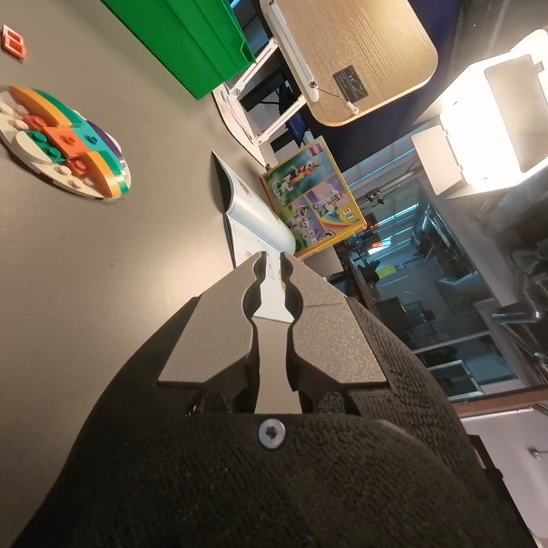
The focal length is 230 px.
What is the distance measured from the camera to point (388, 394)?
0.061 m

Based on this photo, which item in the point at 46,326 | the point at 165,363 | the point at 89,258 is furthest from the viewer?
the point at 89,258

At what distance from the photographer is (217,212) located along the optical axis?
261 millimetres

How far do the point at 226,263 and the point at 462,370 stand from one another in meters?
2.137

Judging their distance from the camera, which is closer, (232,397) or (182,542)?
(182,542)

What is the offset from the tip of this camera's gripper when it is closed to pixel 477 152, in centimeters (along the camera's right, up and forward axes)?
(47.6, 27.1, 38.4)

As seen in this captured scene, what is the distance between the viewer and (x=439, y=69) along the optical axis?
155.0cm

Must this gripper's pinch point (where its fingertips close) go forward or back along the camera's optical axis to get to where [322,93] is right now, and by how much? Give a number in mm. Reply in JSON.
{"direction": "forward", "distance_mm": 278}

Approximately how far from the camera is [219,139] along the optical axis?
0.368 metres

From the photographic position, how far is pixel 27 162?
0.367 feet

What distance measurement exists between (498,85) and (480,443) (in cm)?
248.5

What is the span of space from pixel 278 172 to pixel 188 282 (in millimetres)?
366

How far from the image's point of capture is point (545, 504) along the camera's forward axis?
4.374m

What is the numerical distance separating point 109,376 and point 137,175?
0.144 metres

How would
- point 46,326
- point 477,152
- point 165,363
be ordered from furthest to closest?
point 477,152 > point 46,326 > point 165,363

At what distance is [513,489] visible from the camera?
4.608 meters

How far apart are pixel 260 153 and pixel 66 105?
47.4 centimetres

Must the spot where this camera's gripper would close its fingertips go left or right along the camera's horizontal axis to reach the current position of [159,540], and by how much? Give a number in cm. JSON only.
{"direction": "left", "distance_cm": 1.8}

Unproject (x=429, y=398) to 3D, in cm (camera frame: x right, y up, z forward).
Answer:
(4.1, -3.3, 6.0)

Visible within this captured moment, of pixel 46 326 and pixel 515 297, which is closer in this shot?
pixel 46 326

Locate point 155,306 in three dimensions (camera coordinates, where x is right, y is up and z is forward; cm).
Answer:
(-7.3, -2.0, 14.1)

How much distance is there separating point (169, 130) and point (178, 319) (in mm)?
246

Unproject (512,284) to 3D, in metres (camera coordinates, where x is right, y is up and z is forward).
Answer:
(3.957, -0.182, 3.810)

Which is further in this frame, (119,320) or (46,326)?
(119,320)

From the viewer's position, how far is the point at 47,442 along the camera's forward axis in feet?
0.266

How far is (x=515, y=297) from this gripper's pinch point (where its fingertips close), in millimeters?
5378

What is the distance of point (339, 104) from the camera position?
0.426m
